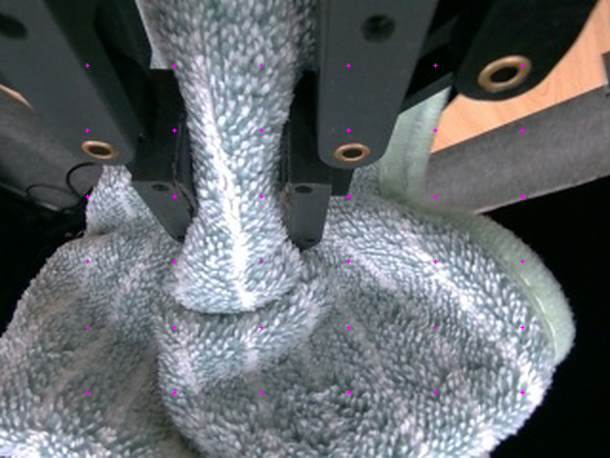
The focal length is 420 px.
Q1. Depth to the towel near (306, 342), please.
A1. 3.8 inches.

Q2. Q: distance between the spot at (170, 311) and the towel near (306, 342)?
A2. 1.3 inches.

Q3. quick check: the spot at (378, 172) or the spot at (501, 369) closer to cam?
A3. The spot at (501, 369).

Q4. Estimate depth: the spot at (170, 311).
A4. 3.8 inches.

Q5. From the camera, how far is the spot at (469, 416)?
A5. 3.2 inches.

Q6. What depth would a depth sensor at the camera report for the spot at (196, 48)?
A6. 2.8 inches.

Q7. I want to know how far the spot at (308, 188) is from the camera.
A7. 3.1 inches.

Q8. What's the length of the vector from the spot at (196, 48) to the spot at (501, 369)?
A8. 3.3 inches.

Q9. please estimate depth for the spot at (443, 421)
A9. 3.2 inches.

